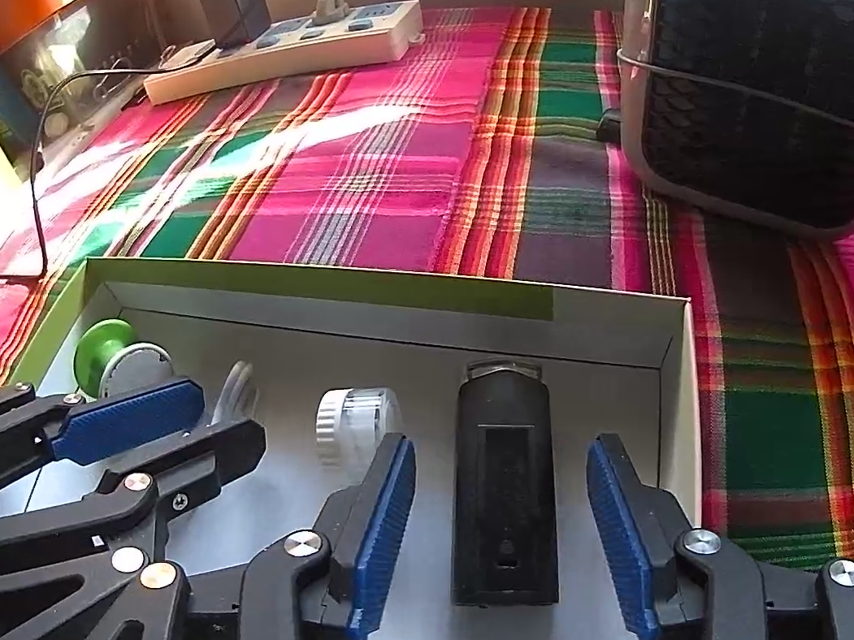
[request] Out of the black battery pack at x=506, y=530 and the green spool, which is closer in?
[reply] the black battery pack
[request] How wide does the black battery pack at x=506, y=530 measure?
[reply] 0.9 inches
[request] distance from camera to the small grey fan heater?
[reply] 4.8 inches
